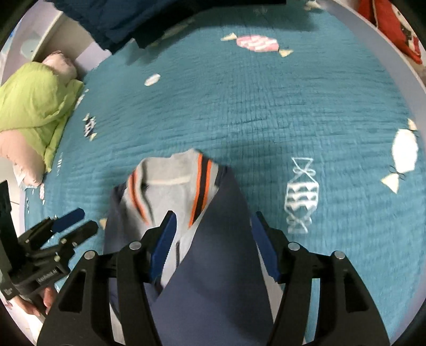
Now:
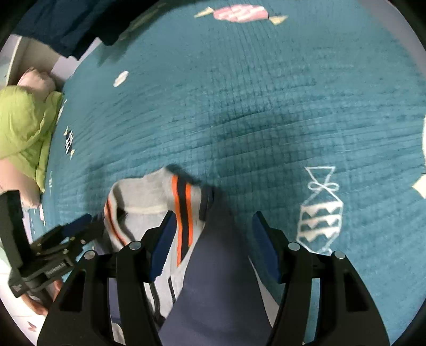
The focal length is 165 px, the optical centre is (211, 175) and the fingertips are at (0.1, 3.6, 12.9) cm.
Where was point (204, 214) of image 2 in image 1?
[219, 182]
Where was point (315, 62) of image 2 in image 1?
[306, 89]
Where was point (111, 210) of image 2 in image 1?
[135, 180]
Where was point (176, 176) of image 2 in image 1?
[202, 155]
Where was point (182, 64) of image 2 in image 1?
[210, 78]
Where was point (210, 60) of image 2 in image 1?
[232, 79]
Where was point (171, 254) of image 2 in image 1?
[184, 219]
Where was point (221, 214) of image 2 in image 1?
[230, 184]
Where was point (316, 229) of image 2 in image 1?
[299, 201]
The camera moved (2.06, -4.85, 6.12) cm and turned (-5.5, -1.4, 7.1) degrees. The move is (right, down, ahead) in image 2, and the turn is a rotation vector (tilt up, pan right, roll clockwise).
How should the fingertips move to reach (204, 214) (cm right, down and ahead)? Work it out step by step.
In image 1: (219, 182)
Lens distortion: small
With the camera's turn undone = (219, 182) rotated by (5.5, 1.4, -7.1) degrees = (223, 165)
Disparity in y = 165 - 214 = -49 px
Pixels from centre = 165 - 175 = -10 px
Depth = (focal length * move down - pixels from centre * move ahead) / disparity = (165 * (-4.85) - (-10) * 6.12) / (-49) = (-800.25 - (-61.2)) / (-49) = -739.05 / (-49) = 15.1 cm
Right of the camera = (x - centre x) * depth / focal length = (204 - 211) * 15.1 / 165 = -0.6 cm
Down from the camera = (y - centre y) * depth / focal length = (214 - 175) * 15.1 / 165 = 3.6 cm
Offset = (right, down, depth) - fingertips = (-0.6, 3.6, 15.1) - (0.1, 3.6, 12.9) = (-0.7, 0.0, 2.2) cm
Between the fingers? no
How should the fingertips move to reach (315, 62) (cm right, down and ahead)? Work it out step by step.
In image 1: (306, 89)
Lens distortion: too large to triangulate
Depth by eye ≈ 13.1 cm
Right of the camera ≈ 12.3 cm
Down from the camera ≈ -13.3 cm
Offset = (right, down, depth) - fingertips = (12.3, -13.3, 13.1) - (0.1, 3.6, 12.9) = (12.2, -16.9, 0.2) cm
Between the fingers? no
